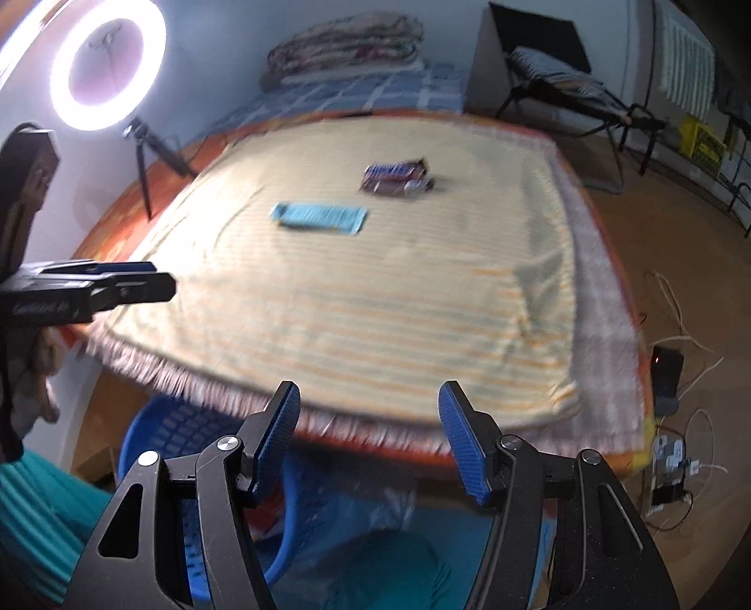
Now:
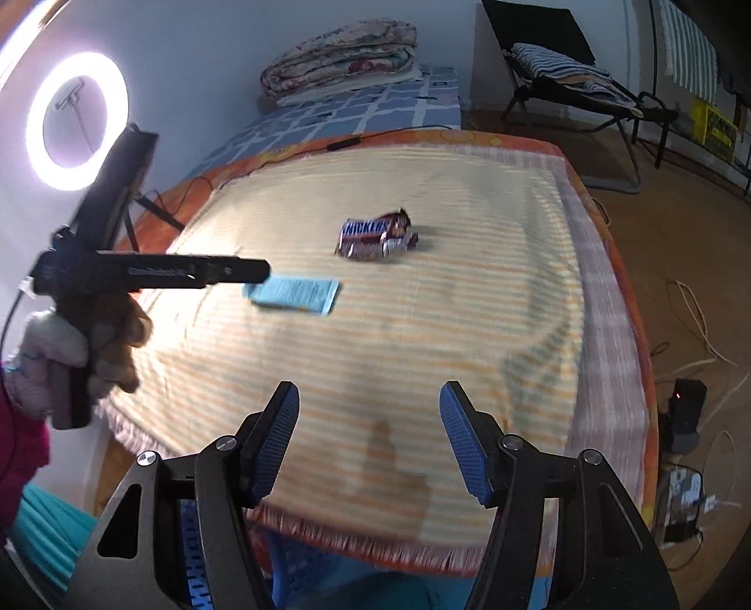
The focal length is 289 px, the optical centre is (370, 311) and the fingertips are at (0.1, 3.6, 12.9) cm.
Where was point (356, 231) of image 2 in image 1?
[381, 172]
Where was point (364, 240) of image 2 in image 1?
[387, 181]
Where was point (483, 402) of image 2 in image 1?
[498, 302]
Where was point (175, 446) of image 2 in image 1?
[187, 359]
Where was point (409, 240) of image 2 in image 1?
[427, 183]
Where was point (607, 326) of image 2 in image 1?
[594, 264]
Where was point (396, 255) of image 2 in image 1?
[416, 193]
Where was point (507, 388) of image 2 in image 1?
[517, 288]
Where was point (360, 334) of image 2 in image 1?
[387, 249]
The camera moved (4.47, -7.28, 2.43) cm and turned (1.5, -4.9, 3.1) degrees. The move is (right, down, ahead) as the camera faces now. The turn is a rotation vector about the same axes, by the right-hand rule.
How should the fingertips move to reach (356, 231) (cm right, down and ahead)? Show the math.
Match in image 1: (381, 172)
Lens distortion: too large to triangulate
Estimated depth ≈ 28.7 cm
Right of the camera ≈ -1.4 cm
Down from the camera ≈ -8.2 cm
Offset = (right, down, depth) - fingertips = (-1.4, -8.2, 28.7) - (0.1, 3.6, 12.9) = (-1.5, -11.8, 15.8) cm
Between the fingers? no
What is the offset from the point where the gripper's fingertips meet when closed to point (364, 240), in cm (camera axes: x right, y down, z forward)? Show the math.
Match in image 1: (387, 181)
Lens distortion: too large to triangulate
Estimated depth ≈ 28.3 cm
Right of the camera = (x - centre x) × depth / focal length = (364 - 370) × 28.3 / 289 = -0.6 cm
Down from the camera = (y - centre y) × depth / focal length = (240 - 311) × 28.3 / 289 = -7.0 cm
Offset = (right, down, depth) - fingertips = (-0.6, -7.0, 28.3) - (0.1, 3.6, 12.9) = (-0.7, -10.6, 15.4) cm
Between the fingers? no
